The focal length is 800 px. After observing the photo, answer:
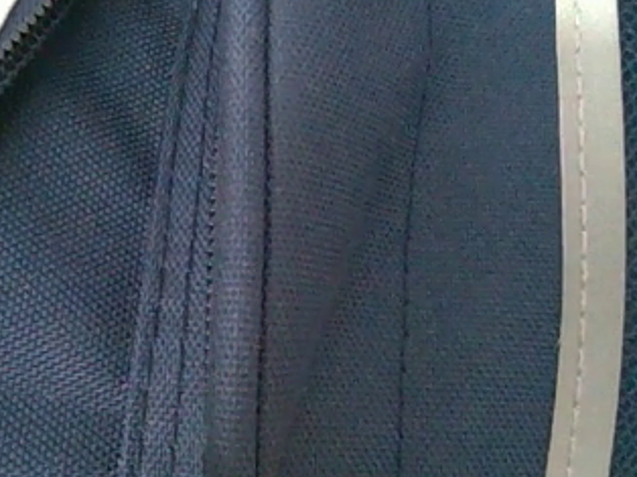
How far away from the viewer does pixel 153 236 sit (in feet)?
0.363

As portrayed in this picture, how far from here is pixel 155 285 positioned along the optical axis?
109 mm

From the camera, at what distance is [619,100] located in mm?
132

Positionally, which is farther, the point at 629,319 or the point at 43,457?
the point at 629,319

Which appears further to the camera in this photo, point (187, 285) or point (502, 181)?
point (502, 181)

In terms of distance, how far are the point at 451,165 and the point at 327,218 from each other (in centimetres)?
2.9

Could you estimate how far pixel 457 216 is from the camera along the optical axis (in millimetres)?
126

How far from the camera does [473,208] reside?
0.127 meters

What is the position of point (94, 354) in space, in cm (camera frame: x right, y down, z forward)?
(-3.1, 1.6, 10.7)

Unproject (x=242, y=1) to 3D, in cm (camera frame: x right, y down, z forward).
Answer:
(-1.0, -3.0, 10.0)

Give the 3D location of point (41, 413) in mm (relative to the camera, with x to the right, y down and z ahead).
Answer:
(-37, 23, 103)

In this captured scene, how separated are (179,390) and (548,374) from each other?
57 mm

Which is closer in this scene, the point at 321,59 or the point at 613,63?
the point at 321,59

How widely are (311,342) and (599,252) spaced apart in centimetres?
5.1

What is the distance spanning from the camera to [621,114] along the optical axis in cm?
13.2

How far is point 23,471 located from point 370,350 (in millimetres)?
51

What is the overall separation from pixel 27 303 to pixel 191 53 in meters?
0.042

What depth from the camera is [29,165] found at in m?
0.110

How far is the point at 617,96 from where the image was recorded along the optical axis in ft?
0.433

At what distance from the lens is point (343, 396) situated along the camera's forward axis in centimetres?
11.3

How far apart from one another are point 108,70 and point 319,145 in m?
0.035
